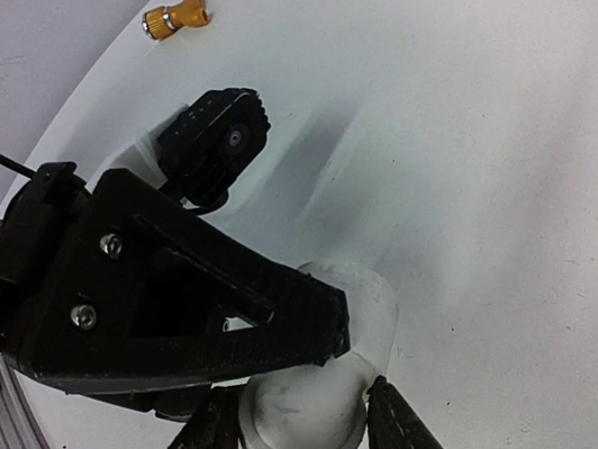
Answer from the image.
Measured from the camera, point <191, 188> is 163 millimeters away.
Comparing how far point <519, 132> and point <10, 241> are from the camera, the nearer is point <10, 241>.
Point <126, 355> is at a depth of 81 millimeters.
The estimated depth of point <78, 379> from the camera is 76 millimeters.
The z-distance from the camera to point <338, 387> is 92 millimeters.
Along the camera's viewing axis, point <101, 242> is 93 millimeters out.
